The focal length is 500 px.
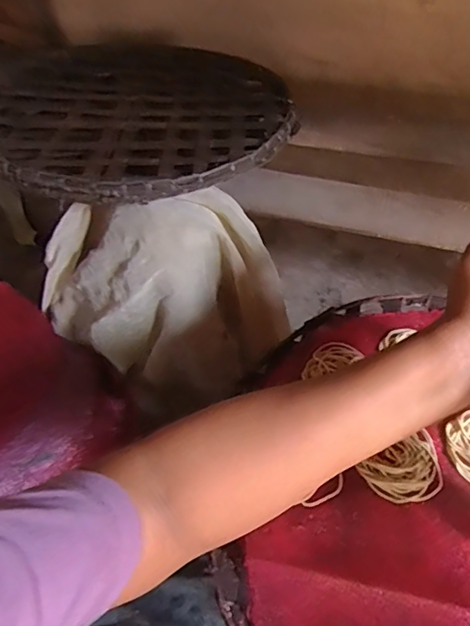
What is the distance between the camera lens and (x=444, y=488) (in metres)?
0.39

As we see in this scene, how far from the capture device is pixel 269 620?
0.34 metres

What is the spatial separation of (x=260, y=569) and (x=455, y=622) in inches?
5.25

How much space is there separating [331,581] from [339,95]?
0.93m

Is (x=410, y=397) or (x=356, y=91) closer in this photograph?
(x=410, y=397)

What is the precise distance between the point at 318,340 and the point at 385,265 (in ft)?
2.23

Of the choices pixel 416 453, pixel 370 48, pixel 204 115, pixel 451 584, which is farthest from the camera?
pixel 370 48

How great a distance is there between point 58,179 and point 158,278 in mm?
144

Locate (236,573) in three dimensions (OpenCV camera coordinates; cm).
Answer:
(0.3, 18.7, 36.6)

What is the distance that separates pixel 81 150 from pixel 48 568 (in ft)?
1.61

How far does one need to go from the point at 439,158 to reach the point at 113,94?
0.48 m

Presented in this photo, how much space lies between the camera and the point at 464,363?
322 mm

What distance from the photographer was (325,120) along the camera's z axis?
104.3 centimetres

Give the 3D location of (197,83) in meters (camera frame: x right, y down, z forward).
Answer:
(-0.051, -0.324, 0.710)

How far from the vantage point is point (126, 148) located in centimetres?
59.7

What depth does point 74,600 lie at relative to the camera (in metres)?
0.25

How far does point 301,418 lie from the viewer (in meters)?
0.32

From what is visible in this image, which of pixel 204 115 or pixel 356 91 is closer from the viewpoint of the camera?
pixel 204 115

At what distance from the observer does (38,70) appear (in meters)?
0.73

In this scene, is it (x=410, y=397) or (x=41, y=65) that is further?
(x=41, y=65)

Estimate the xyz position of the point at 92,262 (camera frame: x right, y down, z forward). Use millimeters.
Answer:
(-174, -63, 641)

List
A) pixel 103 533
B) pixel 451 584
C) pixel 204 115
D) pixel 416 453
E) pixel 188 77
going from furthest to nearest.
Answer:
pixel 188 77 → pixel 204 115 → pixel 416 453 → pixel 451 584 → pixel 103 533

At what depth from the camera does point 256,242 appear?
0.67m
